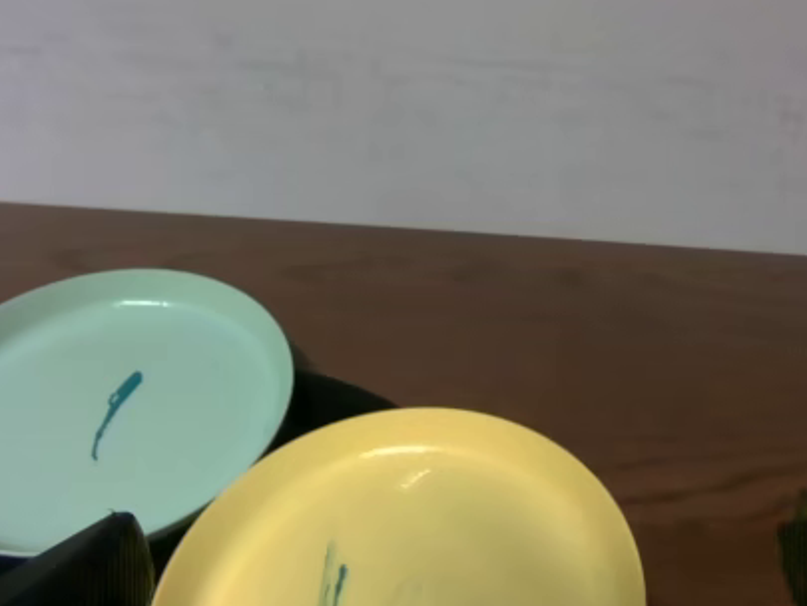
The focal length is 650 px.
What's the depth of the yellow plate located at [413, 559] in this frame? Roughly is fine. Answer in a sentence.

That's 27cm.

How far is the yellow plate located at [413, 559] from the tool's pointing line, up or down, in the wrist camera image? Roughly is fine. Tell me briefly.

13cm down.

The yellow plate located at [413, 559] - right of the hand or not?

No

